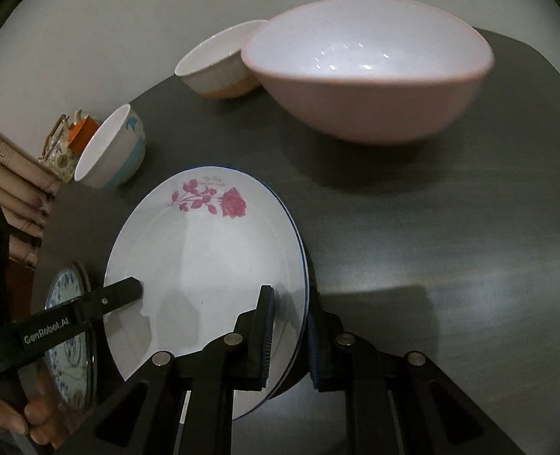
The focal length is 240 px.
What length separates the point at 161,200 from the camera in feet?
0.549

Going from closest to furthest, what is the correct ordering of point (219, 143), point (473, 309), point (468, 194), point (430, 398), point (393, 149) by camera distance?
point (430, 398) < point (473, 309) < point (468, 194) < point (393, 149) < point (219, 143)

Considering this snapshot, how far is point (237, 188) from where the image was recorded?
0.150 metres

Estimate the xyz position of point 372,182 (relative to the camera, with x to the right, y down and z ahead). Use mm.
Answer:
(59, -29, 141)

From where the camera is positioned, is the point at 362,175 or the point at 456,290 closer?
the point at 456,290

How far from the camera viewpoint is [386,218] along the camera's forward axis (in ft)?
0.428

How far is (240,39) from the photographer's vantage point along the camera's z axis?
214 millimetres

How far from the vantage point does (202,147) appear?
0.211 meters

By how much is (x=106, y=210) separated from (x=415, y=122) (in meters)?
0.324

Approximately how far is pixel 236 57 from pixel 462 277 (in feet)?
0.788

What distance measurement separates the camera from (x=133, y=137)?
0.673ft

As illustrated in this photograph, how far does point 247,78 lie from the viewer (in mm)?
196

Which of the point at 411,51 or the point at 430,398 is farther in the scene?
the point at 411,51

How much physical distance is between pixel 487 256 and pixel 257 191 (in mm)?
148

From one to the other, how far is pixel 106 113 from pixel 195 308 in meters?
0.568

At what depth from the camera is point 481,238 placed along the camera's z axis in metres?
0.104

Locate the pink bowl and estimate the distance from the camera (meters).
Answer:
(368,70), 0.146 meters

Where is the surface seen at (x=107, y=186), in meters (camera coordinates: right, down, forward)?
(-0.202, -0.049, 0.218)
